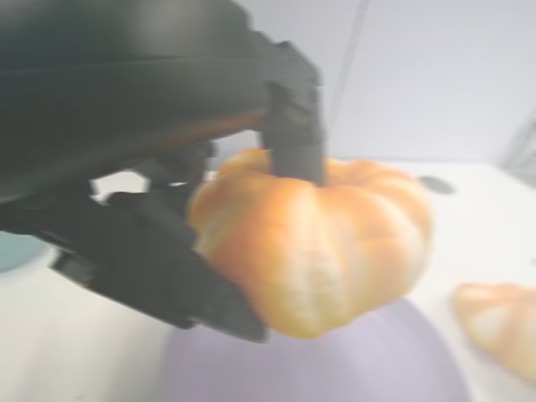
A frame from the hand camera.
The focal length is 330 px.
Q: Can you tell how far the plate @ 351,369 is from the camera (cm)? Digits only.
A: 24.3
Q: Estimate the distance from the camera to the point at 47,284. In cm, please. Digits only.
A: 26.9
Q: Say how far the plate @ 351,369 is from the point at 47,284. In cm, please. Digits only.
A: 25.2
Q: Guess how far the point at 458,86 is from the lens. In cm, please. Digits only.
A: 53.7
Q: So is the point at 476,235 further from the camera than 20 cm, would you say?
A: yes
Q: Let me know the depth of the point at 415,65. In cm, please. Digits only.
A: 49.6
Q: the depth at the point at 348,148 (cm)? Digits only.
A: 54.9
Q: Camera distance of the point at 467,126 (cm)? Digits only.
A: 58.9
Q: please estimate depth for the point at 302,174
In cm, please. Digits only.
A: 13.9
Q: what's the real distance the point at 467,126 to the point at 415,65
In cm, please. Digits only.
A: 17.7
